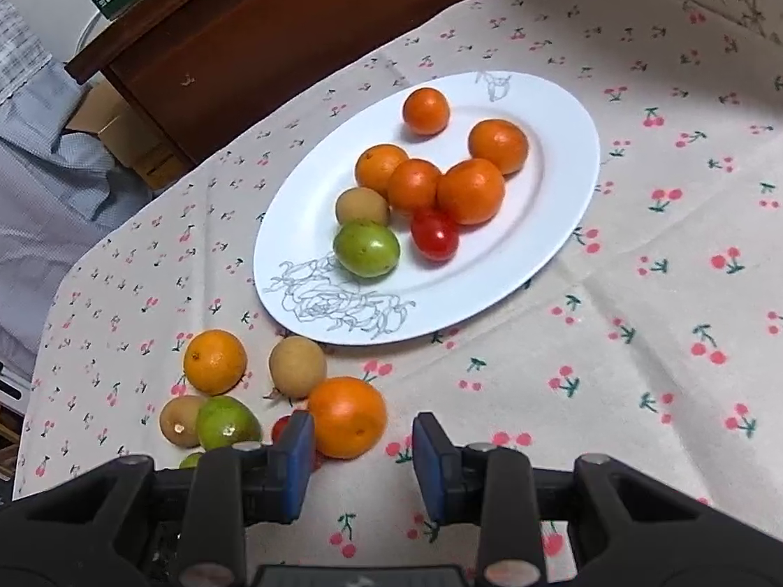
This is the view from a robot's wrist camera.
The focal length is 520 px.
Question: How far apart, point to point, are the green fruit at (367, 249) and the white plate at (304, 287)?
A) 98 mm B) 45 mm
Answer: B) 45 mm

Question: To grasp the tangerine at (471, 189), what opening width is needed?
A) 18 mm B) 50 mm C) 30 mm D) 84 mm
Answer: C) 30 mm

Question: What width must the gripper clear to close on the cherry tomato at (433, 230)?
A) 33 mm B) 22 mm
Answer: B) 22 mm

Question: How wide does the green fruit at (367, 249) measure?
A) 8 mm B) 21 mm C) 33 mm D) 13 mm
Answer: C) 33 mm

